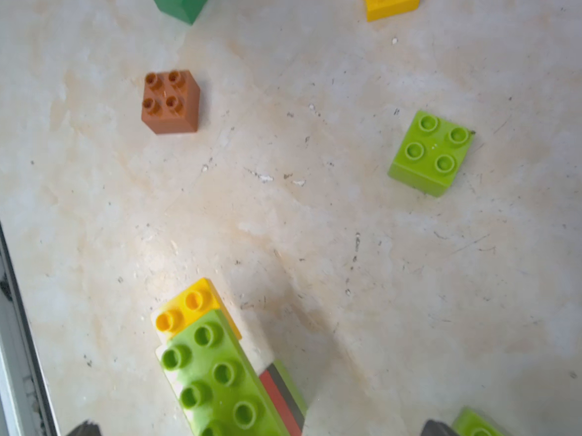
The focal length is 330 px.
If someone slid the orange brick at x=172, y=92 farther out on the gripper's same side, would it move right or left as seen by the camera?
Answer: Left.
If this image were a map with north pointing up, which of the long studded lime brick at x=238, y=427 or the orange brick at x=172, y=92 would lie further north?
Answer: The orange brick.
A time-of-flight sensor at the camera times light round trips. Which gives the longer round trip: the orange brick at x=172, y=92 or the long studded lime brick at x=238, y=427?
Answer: The orange brick.
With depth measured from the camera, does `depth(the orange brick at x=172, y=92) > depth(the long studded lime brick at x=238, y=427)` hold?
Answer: Yes.
